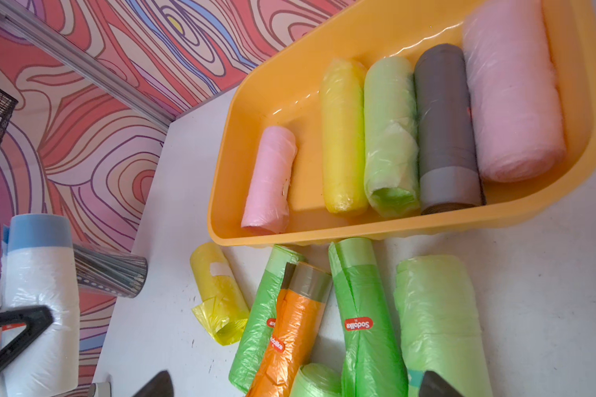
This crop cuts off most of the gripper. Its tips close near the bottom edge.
The up/down move of the end effector in its own frame that lines it up with the pink roll at (516, 110) is 7.8 cm up.
The forward offset of the green roll at (435, 298) from the gripper's fingertips along the gripper's axis is 8.8 cm.
Distance from the fingertips to the yellow roll at (223, 310): 24.7 cm.
The off-center distance of the pink roll at (516, 110) from the gripper centerline is 15.9 cm to the right.
To center on the green roll at (435, 298), the arm must translate right.
The approach-axis offset between the TCP and the pink roll at (516, 110) is 14.8 cm.
